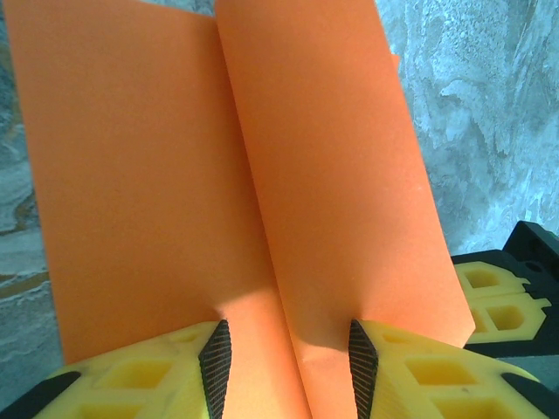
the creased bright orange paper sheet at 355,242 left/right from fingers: Right by 0.016 m.
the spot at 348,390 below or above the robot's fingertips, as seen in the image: Below.
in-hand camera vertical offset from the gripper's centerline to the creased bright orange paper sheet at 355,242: Up by 0.029 m.
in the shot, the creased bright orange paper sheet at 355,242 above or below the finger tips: Above.
